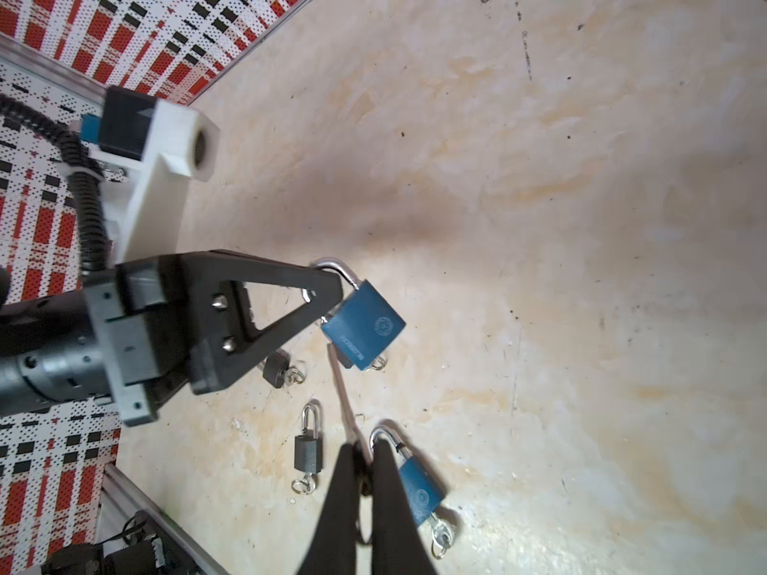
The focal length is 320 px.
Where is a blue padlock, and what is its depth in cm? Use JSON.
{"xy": [363, 326], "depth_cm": 17.8}
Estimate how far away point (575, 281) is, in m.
0.209
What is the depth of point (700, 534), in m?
0.160
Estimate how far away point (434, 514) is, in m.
0.237
